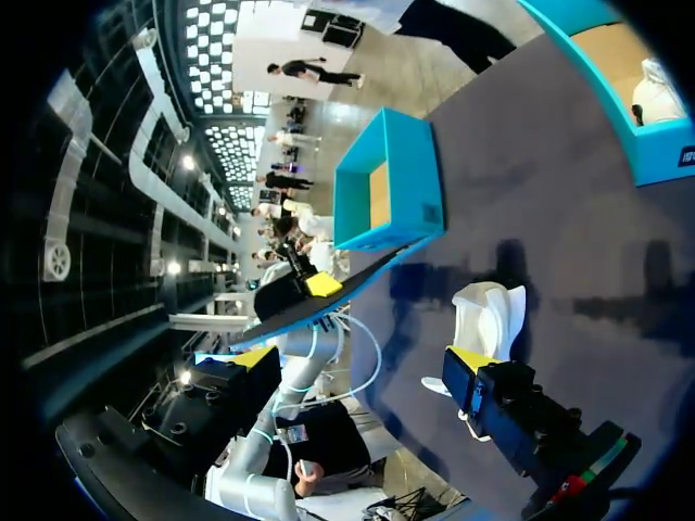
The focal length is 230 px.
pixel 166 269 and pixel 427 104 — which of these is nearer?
pixel 427 104

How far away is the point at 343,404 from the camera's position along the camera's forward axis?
0.929 meters

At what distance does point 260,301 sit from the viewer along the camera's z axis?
30.1 cm

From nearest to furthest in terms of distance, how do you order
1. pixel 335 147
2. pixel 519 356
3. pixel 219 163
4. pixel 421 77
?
pixel 519 356
pixel 421 77
pixel 335 147
pixel 219 163

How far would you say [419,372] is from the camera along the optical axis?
537 mm

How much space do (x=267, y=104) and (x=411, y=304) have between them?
7.551m

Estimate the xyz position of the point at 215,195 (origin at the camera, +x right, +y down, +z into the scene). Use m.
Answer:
(-5.160, -2.490, 6.532)

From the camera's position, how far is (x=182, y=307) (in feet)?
18.497

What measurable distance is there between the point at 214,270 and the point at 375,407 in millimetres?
7843

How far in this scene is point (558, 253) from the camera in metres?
0.241

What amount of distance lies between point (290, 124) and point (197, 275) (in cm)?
589.3

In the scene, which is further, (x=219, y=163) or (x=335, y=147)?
(x=219, y=163)

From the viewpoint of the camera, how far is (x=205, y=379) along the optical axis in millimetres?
62

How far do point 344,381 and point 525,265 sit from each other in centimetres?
365.6

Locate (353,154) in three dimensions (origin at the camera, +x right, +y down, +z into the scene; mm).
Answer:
(-29, -351, 654)

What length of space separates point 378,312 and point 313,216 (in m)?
1.583

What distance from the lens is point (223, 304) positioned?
6552 millimetres

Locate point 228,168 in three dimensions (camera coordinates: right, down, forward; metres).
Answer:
(-4.762, -3.484, 6.557)

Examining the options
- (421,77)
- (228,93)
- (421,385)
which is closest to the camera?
(421,385)

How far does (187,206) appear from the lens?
560.5 centimetres

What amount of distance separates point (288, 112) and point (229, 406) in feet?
25.882

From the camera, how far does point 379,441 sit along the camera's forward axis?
78.2 cm

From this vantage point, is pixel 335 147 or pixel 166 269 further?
pixel 166 269
